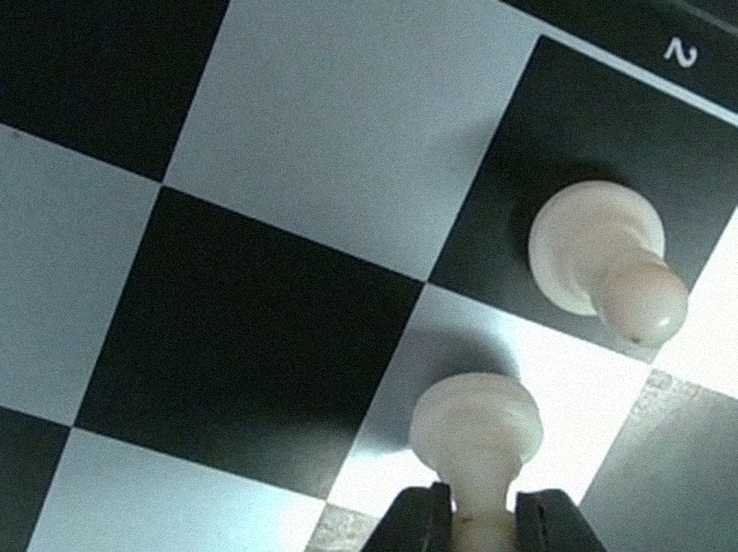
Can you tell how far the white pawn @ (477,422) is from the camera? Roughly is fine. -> The white pawn @ (477,422) sits about 101 millimeters away.
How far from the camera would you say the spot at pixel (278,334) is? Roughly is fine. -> Somewhere near 102 millimeters.
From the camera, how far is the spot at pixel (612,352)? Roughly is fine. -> Estimated at 105 millimeters.
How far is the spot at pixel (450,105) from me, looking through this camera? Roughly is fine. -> Roughly 94 millimeters.
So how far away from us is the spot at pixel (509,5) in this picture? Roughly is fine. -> Looks like 90 millimeters.
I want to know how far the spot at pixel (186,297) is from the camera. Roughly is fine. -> Maybe 100 millimeters.
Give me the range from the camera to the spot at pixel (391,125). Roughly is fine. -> The spot at pixel (391,125) sits about 94 millimeters away.
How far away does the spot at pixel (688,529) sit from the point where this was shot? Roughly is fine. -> 115 millimeters from the camera.
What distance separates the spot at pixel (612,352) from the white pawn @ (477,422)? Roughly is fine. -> Straight line: 20 millimeters.
